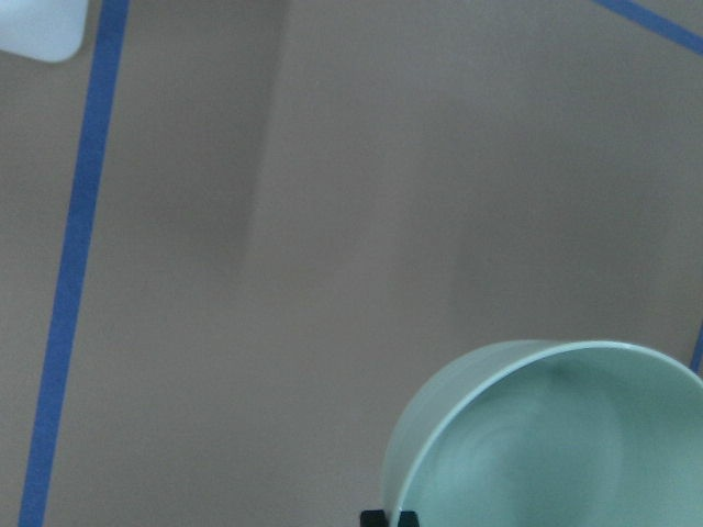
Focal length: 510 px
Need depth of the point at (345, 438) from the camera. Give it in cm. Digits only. 27.5
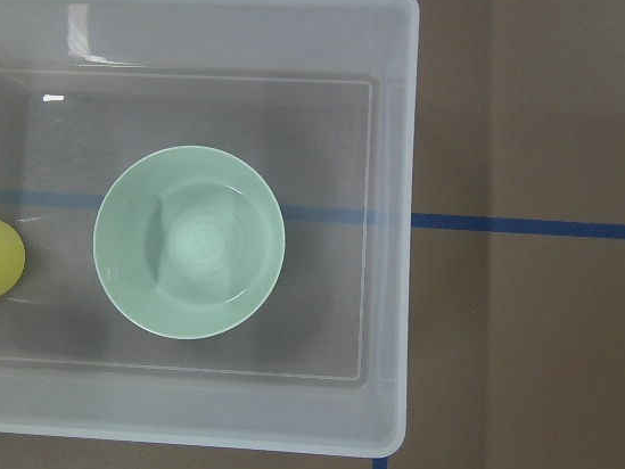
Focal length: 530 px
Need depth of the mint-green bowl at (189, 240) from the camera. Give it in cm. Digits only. 37.1
